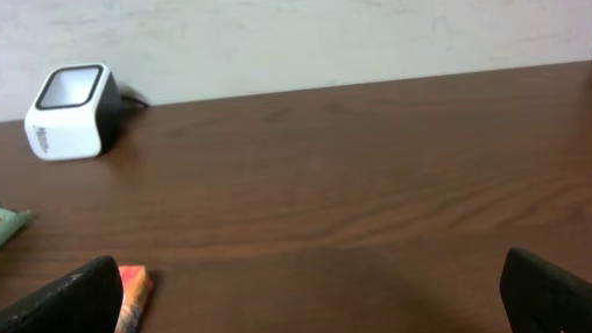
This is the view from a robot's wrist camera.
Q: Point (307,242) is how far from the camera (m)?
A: 0.331 meters
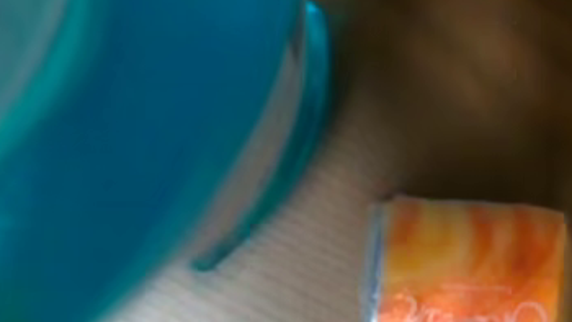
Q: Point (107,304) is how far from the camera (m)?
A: 0.172 meters
